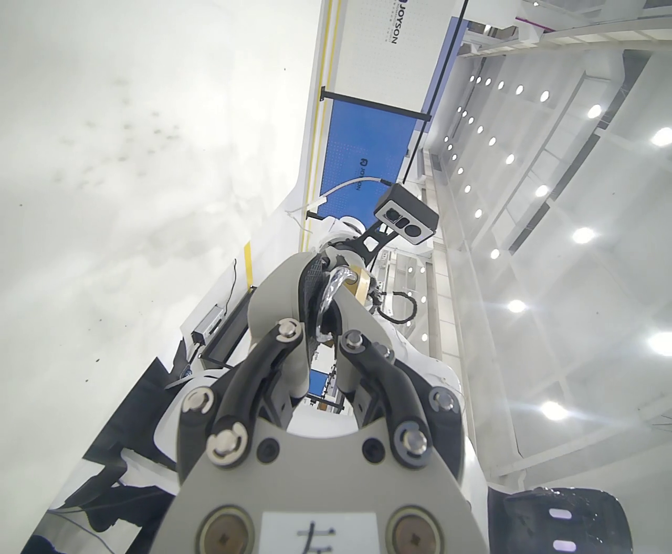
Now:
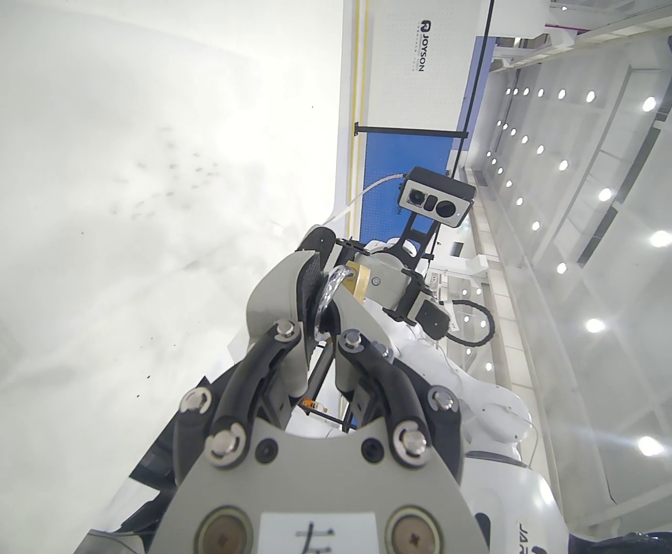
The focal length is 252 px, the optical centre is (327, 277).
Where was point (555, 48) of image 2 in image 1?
[521, 42]
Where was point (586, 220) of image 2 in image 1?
[521, 213]
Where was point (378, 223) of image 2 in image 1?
[337, 197]
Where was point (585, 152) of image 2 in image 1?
[530, 150]
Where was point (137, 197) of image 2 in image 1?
[85, 162]
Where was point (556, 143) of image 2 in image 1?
[507, 137]
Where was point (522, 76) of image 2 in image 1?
[486, 65]
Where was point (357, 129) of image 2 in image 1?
[323, 94]
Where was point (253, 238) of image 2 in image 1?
[214, 210]
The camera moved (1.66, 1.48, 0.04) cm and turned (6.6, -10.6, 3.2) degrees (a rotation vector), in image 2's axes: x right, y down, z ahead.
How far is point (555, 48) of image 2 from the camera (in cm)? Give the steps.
Match in image 1: (521, 42)
Lens distortion: too large to triangulate
Depth by eye ≈ 290.1 cm
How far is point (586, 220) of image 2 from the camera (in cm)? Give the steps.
Match in image 1: (521, 213)
Lens distortion: too large to triangulate
Depth by eye ≈ 343.2 cm
